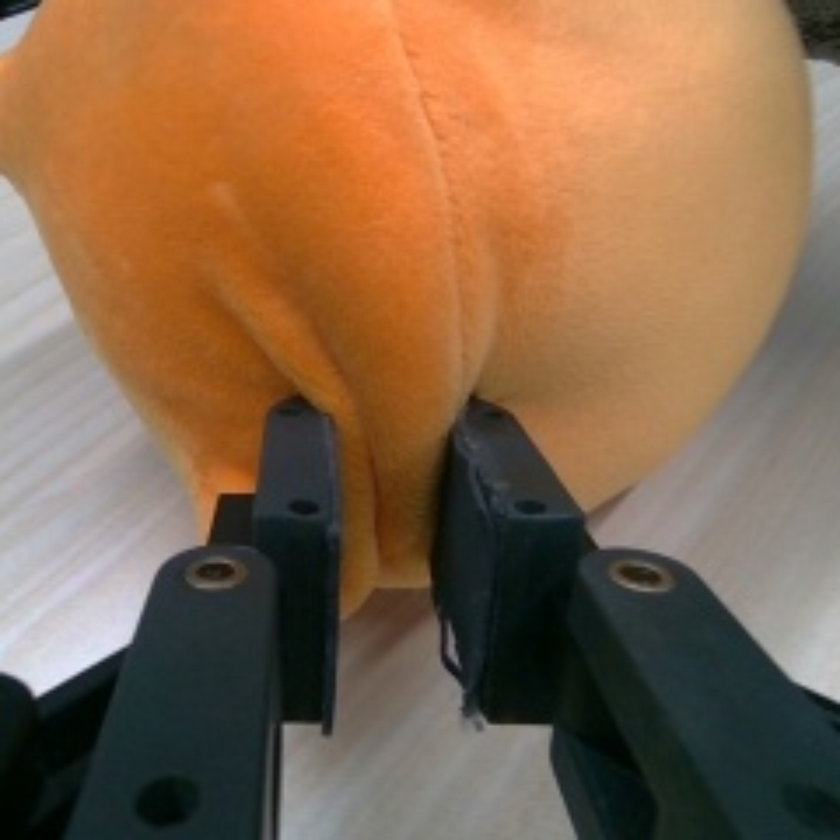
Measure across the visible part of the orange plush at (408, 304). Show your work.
True size: about 12.0 cm
Edge pixels: (71, 304), (778, 304)
Size in the image = 778 - 71 = 707 px
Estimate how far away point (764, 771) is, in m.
0.049
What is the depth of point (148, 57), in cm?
10.7
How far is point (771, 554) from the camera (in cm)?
14.2
